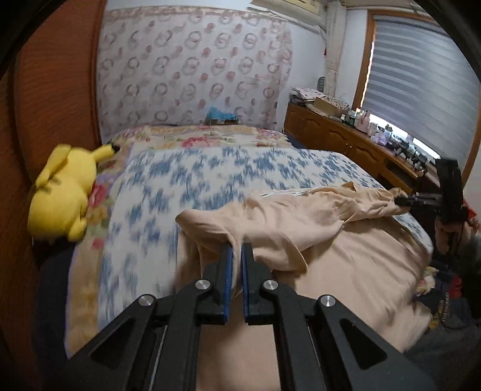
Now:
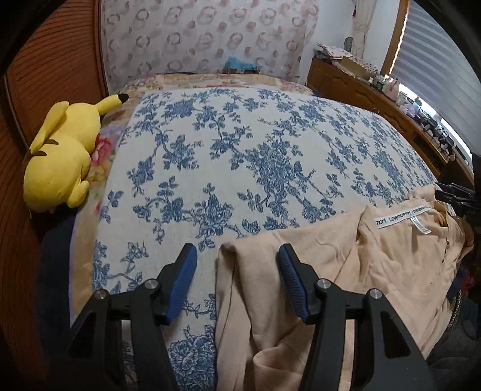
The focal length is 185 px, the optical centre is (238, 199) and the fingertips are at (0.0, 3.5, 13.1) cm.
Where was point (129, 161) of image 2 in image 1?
[124, 208]
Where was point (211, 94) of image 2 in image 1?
[184, 154]
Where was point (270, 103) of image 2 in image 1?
[230, 160]
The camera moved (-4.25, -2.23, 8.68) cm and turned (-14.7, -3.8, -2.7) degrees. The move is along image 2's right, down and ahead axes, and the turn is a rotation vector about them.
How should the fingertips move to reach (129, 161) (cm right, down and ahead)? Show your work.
In image 1: (124, 208)
Lens distortion: too large to triangulate
Estimated depth ≈ 16.8 cm
Right of the camera ≈ -11.5 cm
Down from the camera ≈ -4.1 cm
Offset = (right, down, depth) - fingertips = (-11.5, -4.1, 16.8) - (0.0, 3.5, 13.1) = (-11.5, -7.6, 3.7) cm
Would closing now pinch that exact spot? no
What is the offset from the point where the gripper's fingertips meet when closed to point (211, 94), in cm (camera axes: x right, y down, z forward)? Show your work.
In image 1: (184, 154)
Lens distortion: noticeable, but triangulation still works here
With the camera's turn undone = (184, 154) rotated by (14.7, 3.8, 2.7) degrees = (196, 98)
Parallax in x = 196 - 211 = -15 px
Pixels from centre = 196 - 238 = -42 px
Depth = (focal length · move right - pixels from centre · move ahead) / parallax = (185 · (-4.25) - (-42) · 8.68) / (-15) = (-786.25 - (-364.56)) / (-15) = -421.69 / (-15) = 28.1 cm
Right of the camera ≈ -4.7 cm
Down from the camera ≈ -18.2 cm
Offset = (right, down, depth) - fingertips = (-4.7, -18.2, 28.1) - (0.0, 3.5, 13.1) = (-4.7, -21.7, 15.0) cm
Would closing now pinch that exact spot? no
